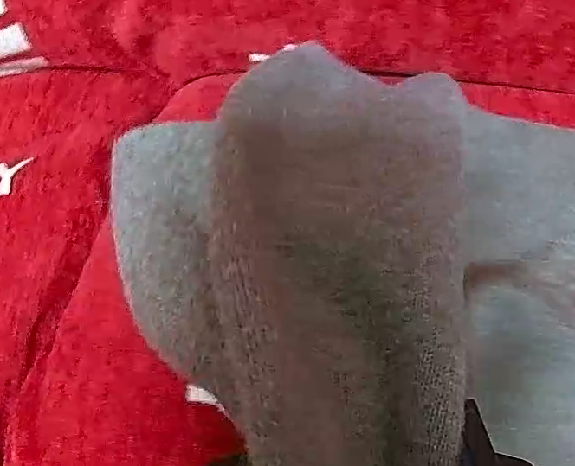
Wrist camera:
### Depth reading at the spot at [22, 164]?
0.304 m

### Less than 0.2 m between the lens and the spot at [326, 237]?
yes

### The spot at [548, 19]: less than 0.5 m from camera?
yes

